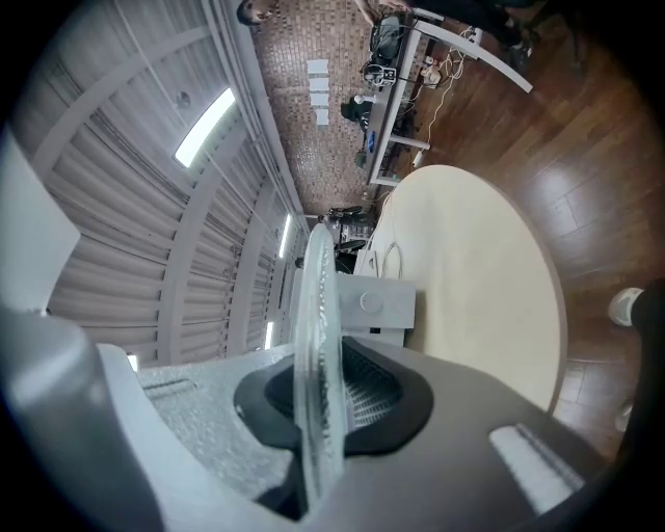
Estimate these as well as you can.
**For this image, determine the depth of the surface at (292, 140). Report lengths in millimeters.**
approx. 2591 mm

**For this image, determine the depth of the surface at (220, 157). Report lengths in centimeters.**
approx. 170.7 cm

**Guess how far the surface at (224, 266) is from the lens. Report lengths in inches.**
approx. 97.4 in

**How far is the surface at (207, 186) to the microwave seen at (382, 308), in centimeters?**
approx. 245.7 cm

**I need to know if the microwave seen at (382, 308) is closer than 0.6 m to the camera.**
yes

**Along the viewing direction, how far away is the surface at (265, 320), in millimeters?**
approx. 4277 mm

